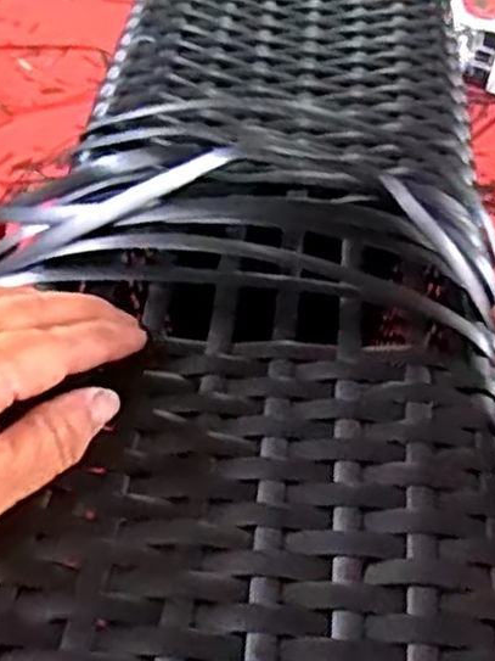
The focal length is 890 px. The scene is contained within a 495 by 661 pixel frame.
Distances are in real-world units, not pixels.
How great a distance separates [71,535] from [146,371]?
69 mm

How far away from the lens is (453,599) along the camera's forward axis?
26.4 centimetres

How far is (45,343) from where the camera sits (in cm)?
29.4

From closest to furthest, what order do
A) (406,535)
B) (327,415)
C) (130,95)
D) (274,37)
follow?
1. (406,535)
2. (327,415)
3. (130,95)
4. (274,37)

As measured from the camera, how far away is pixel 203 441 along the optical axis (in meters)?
0.309

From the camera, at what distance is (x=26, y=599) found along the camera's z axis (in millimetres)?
267

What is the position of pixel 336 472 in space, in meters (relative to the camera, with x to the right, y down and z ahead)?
(0.030, 0.048, 0.297)

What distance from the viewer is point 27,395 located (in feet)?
0.956

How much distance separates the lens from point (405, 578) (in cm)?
27.0

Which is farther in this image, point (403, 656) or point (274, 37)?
point (274, 37)

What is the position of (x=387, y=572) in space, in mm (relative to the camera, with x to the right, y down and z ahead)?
(43, 75, 272)

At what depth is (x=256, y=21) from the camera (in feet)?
1.690

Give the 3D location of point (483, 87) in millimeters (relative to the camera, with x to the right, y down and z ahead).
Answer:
(463, -477, 1724)

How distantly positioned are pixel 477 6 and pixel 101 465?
5.601 ft

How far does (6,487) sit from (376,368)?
13.6 centimetres

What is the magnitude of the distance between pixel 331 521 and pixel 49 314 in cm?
11.9

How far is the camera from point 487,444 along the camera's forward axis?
0.307m

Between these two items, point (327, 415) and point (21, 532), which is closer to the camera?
point (21, 532)

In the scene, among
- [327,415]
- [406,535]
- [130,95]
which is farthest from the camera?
[130,95]

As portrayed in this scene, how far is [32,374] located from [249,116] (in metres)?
0.208

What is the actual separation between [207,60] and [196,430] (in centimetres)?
24.8

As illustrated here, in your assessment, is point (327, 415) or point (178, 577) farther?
point (327, 415)

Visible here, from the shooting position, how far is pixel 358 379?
0.323 metres
